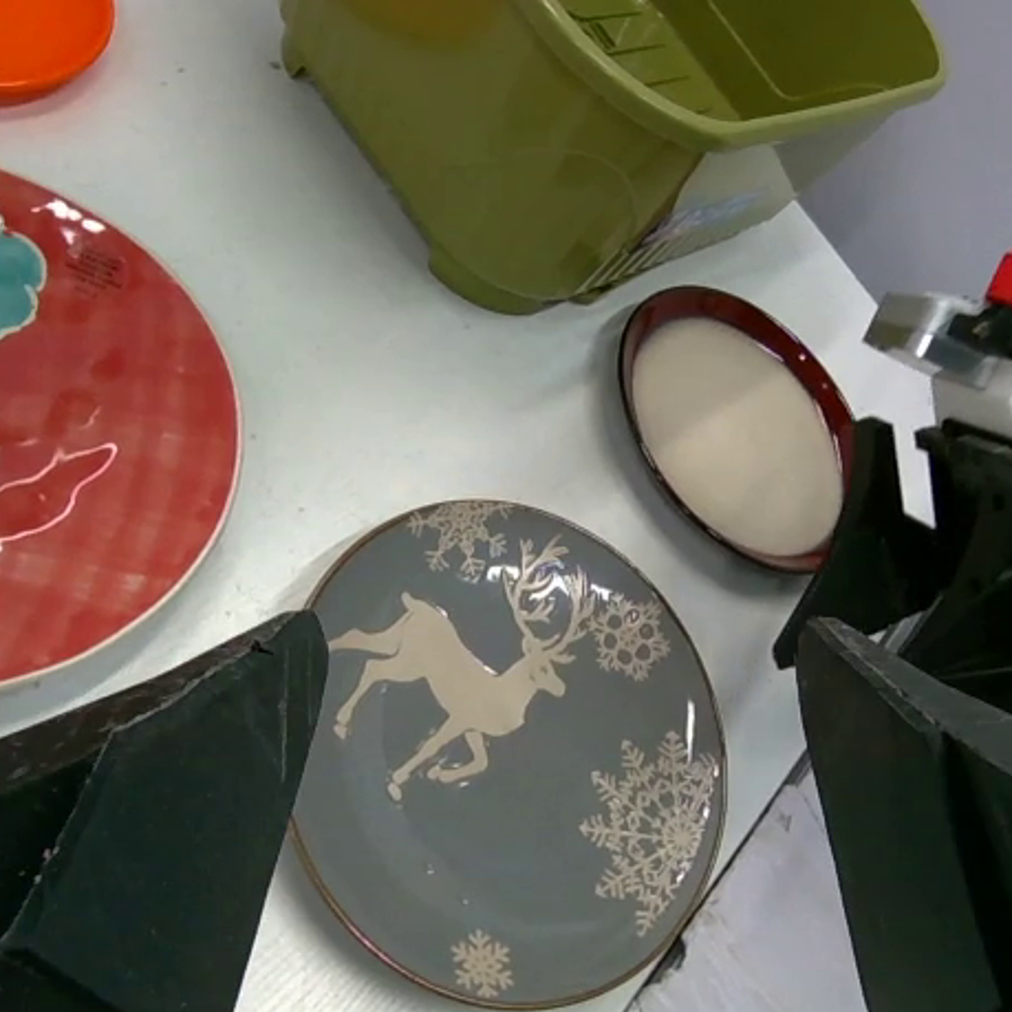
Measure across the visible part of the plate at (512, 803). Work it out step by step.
True size: about 21.3 cm
Opposite edges: (493, 1006), (534, 509)
Size in the image = sqrt((534 - 493)^2 + (1006 - 509)^2) = 499 px
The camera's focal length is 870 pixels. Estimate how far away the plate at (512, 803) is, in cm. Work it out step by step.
Distance = focal length * true size / size in the image = 870 * 21.3 / 499 = 37.1 cm
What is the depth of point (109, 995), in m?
0.087
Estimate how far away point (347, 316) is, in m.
0.431
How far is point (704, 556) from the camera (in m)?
0.497
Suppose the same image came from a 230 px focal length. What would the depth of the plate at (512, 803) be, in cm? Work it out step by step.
Distance = focal length * true size / size in the image = 230 * 21.3 / 499 = 9.8 cm
